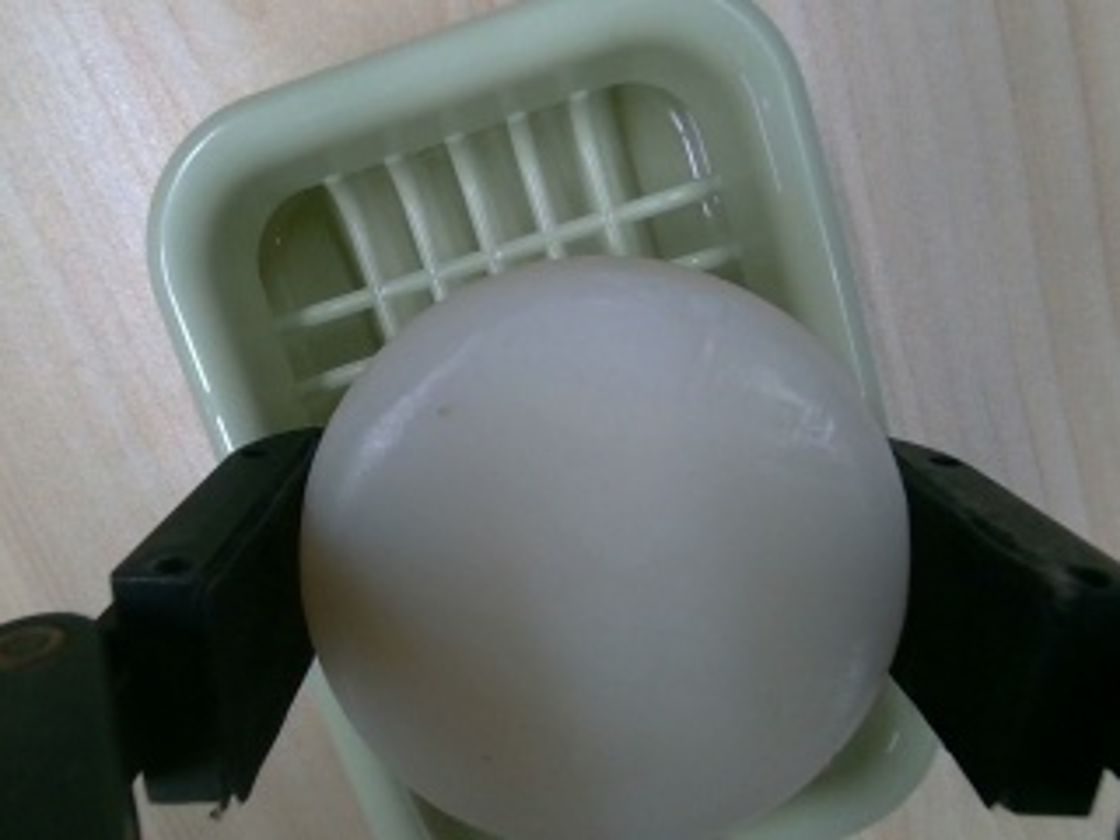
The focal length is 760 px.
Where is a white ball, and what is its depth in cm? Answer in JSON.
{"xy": [607, 516], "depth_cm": 7.1}
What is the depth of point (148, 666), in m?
0.066
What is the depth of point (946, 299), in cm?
12.7
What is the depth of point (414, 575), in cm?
7.4
